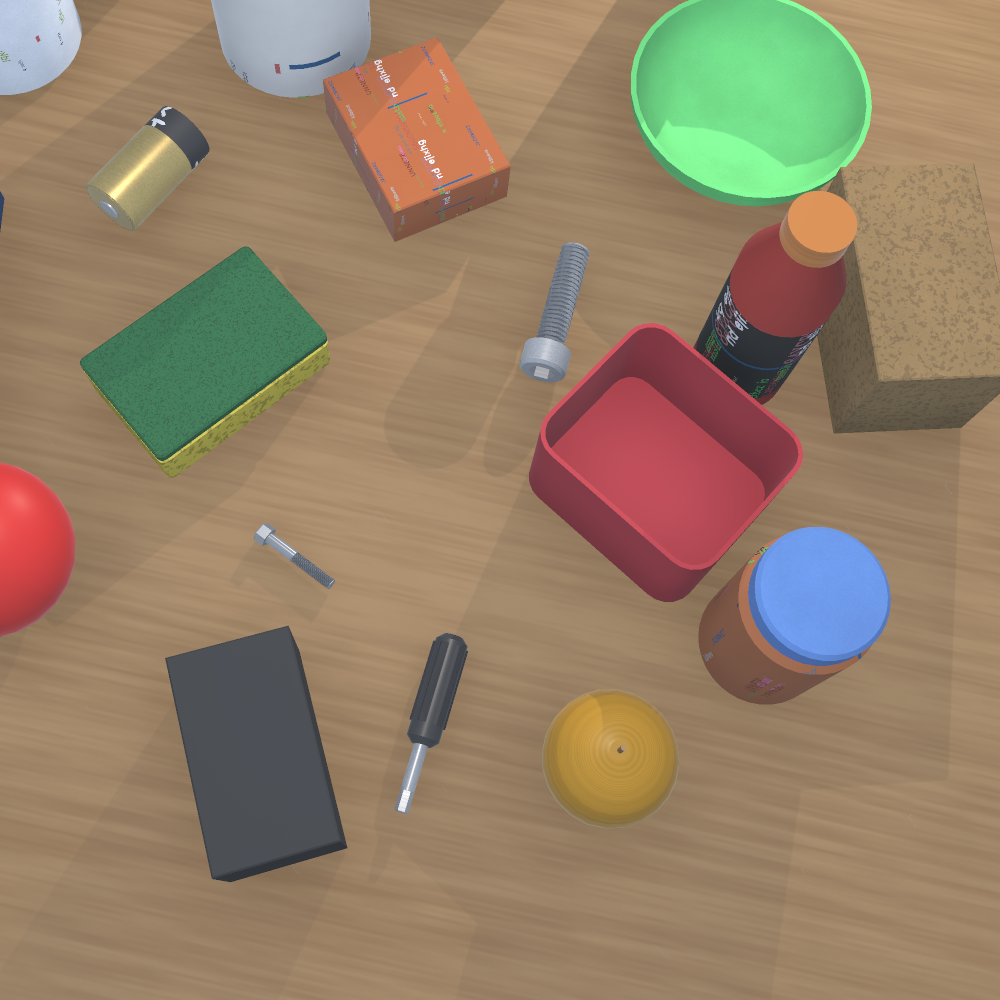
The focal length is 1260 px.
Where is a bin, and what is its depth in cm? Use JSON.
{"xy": [661, 460], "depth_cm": 65.3}
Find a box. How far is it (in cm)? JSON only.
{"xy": [913, 302], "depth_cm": 61.5}
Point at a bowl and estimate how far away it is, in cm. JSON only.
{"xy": [749, 99], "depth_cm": 72.5}
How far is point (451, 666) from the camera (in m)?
0.599
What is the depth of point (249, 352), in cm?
62.6
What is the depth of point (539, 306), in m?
0.680
